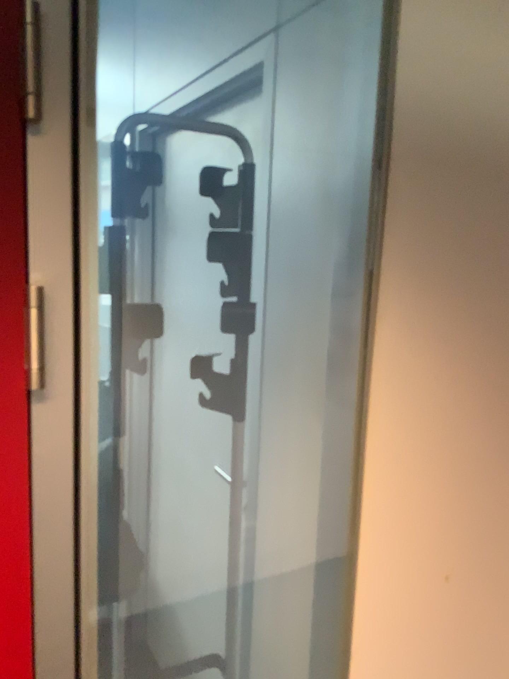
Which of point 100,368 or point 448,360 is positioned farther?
point 448,360

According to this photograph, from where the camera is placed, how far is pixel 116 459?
3.05 feet

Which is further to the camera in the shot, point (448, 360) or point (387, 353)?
point (448, 360)

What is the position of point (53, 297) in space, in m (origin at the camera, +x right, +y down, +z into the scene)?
(-0.24, -0.04, 0.66)

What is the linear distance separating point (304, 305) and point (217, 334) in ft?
1.70

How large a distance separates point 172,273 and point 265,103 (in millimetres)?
615

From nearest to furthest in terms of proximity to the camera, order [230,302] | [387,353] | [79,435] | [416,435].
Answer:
[79,435] < [387,353] < [416,435] < [230,302]

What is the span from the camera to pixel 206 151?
1716 mm

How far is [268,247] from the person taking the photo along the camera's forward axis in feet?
4.20

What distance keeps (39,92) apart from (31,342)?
0.28m

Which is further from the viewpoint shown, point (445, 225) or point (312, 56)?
point (312, 56)

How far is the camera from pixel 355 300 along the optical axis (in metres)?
0.92

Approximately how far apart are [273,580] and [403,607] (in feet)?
1.05

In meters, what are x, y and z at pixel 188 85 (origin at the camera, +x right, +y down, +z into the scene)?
(-0.20, -0.75, 1.70)

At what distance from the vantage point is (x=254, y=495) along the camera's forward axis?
1.42 metres

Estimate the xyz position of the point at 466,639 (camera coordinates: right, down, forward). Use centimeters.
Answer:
(44, 64, 116)

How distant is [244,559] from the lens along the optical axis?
1324 mm

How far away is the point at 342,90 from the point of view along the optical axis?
100 cm

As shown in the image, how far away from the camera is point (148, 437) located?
1.93m

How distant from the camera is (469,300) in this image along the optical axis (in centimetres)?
102

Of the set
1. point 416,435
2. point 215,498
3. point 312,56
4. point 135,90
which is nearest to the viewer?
point 416,435

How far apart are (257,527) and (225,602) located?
1.38 ft

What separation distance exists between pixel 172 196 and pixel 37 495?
4.11 ft
